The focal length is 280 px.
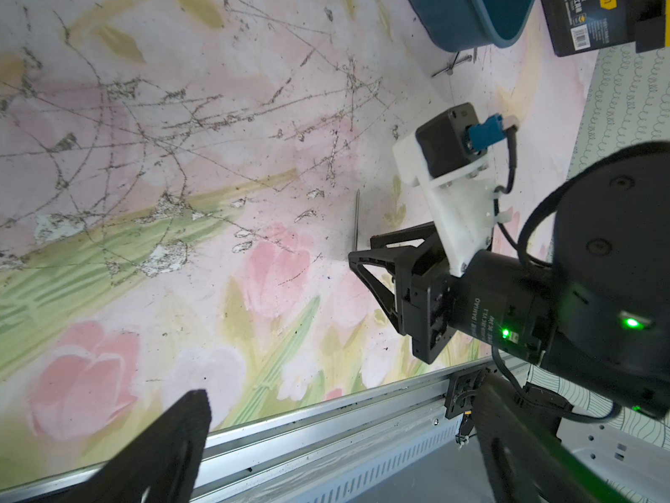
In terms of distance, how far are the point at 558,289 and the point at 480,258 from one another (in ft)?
0.248

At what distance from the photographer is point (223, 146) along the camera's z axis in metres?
0.190

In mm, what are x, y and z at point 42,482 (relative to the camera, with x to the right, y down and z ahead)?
(-167, 124, 168)

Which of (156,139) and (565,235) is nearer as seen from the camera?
(565,235)

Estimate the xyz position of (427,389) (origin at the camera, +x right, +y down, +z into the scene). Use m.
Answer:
(0.136, 0.188, 0.415)

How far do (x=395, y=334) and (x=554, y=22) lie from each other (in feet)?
1.662

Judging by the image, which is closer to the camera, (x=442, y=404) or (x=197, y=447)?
(x=197, y=447)

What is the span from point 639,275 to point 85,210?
0.789 feet

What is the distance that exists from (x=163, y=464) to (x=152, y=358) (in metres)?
0.136

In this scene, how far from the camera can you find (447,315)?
195 mm

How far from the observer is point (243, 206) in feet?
0.674

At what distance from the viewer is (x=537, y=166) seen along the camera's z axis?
51.4 centimetres

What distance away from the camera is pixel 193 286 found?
19.6 centimetres

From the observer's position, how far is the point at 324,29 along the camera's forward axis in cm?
21.6

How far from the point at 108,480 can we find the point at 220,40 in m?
0.206

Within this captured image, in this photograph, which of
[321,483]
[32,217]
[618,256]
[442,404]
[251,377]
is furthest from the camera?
[442,404]

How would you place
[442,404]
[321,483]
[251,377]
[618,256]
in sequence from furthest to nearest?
1. [442,404]
2. [321,483]
3. [251,377]
4. [618,256]

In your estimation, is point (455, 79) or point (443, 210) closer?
point (443, 210)

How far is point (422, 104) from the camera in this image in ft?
0.975

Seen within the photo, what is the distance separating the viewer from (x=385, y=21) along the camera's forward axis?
24.8 centimetres

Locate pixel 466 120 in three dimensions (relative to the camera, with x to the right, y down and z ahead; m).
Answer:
(0.077, -0.071, 0.161)

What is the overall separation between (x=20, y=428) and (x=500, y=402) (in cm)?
23.6

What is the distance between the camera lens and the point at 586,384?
0.145 m
